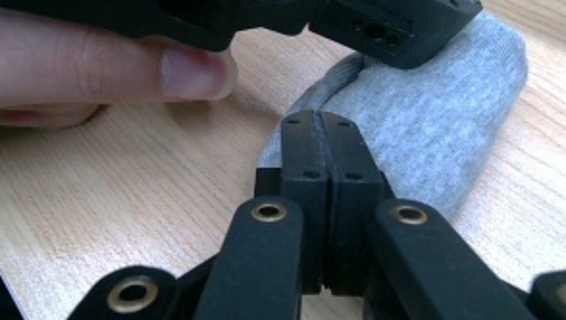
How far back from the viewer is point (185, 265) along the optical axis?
4.76 inches

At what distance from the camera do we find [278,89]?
0.493 feet

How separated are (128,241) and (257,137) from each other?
51 millimetres

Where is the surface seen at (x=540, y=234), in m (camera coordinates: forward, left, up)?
(0.113, -0.069, -0.020)

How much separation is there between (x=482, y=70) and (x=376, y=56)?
0.029m

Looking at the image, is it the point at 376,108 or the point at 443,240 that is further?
the point at 376,108

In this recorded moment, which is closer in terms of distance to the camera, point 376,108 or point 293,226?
point 293,226

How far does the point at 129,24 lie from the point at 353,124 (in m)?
0.052

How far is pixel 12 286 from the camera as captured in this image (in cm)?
12.4

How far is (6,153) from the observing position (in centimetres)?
15.0

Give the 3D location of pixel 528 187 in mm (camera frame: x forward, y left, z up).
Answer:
(120, -70, -8)

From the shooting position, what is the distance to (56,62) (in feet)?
0.304

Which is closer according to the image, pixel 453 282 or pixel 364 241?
pixel 453 282

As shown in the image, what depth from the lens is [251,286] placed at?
2.16 inches

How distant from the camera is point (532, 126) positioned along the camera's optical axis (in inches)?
5.12

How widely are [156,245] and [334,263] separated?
6.6 centimetres

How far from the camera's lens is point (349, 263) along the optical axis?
0.077 meters

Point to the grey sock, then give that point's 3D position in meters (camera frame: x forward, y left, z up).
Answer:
[441, 120], at (0.107, -0.041, 0.010)
